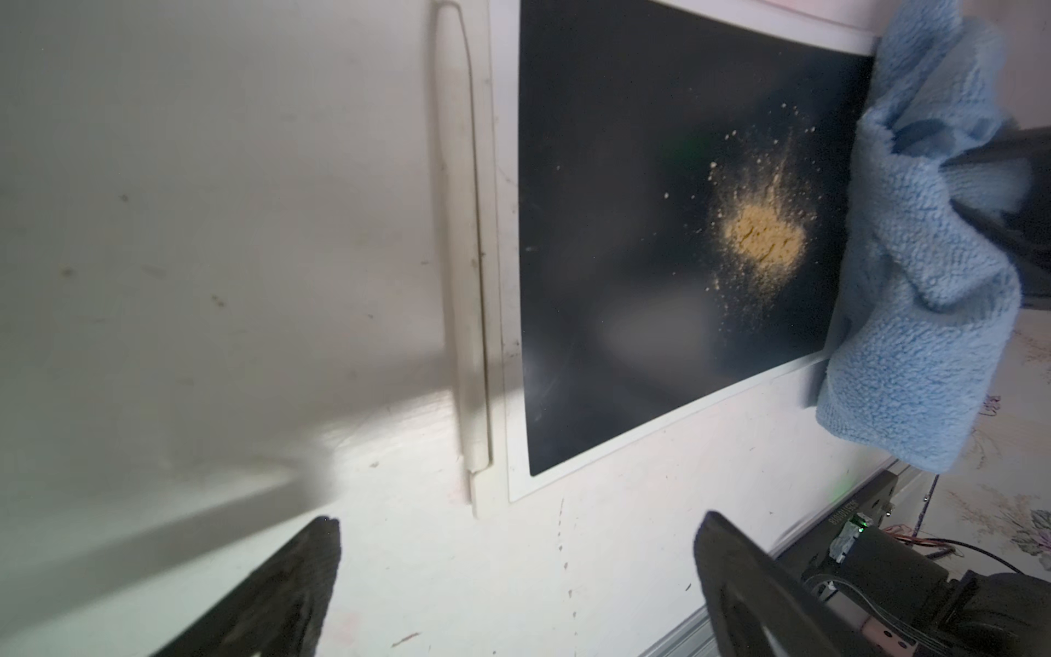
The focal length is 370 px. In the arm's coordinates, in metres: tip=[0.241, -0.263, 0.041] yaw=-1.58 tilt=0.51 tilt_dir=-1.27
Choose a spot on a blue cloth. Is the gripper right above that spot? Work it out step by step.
Blue cloth: at (928, 283)
Going straight down, the gripper lands at: (472, 454)
Error right in the picture ≈ 0.208 m
Error up in the picture ≈ 0.040 m
Picture right, in the arm's axes = (cos(yaw), sin(yaw)) = (cos(-1.58), sin(-1.58)) = (-0.009, -1.000)
Picture up, in the arm's axes = (-sin(yaw), cos(yaw)) = (1.000, -0.009)
Move = error right × picture right + error up × picture up = 0.208 × (-0.009, -1.000) + 0.040 × (1.000, -0.009) = (0.038, -0.208) m
Target = tip + move = (0.241, -0.263) + (0.038, -0.208) = (0.279, -0.471) m
Length of the move = √(0.038² + (-0.208)²) = 0.211 m
Lined up (within 0.02 m)? 0.211 ≥ 0.02, so no
